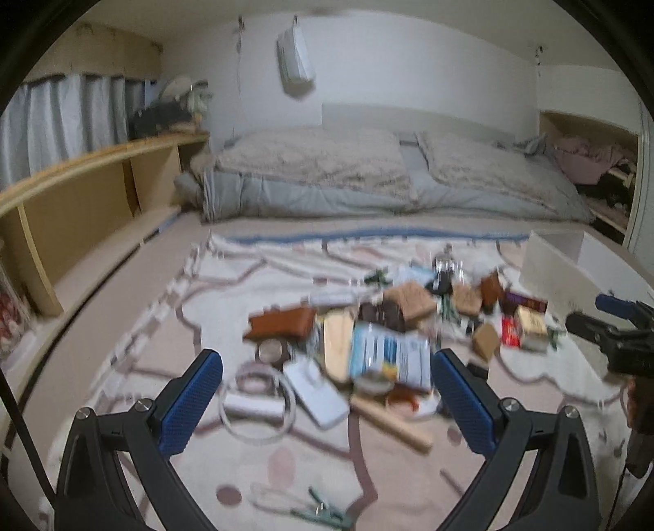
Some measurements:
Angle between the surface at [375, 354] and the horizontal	12 deg
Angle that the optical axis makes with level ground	31 deg
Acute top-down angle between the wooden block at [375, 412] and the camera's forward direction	48 deg
